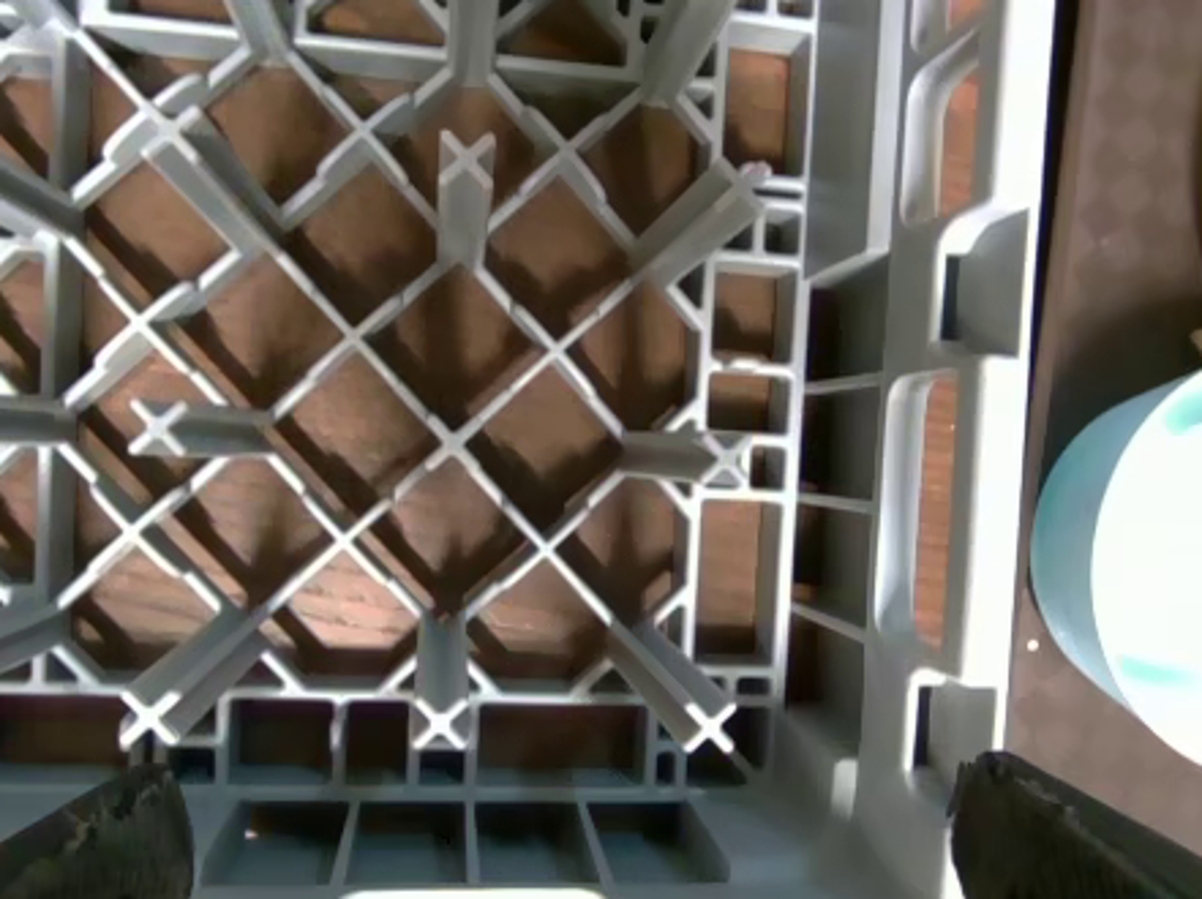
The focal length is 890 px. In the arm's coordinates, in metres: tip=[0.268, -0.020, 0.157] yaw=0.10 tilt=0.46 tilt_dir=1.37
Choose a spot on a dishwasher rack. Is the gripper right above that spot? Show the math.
Dishwasher rack: at (500, 546)
Spot straight below the gripper: (476, 596)
Gap right in the picture ≈ 0.007 m
Gap up in the picture ≈ 0.014 m
Picture right, in the arm's axes = (cos(yaw), sin(yaw)) = (cos(0.10), sin(0.10)) = (0.995, 0.100)
Picture up, in the arm's axes = (-sin(yaw), cos(yaw)) = (-0.100, 0.995)
Move = gap right × picture right + gap up × picture up = 0.007 × (0.995, 0.100) + 0.014 × (-0.100, 0.995) = (0.006, 0.015) m
Target = tip + move = (0.268, -0.020) + (0.006, 0.015) = (0.274, -0.005) m
Distance to move = √(0.006² + 0.015²) = 0.016 m
Lined up (within 0.02 m)? 0.016 < 0.02, so yes
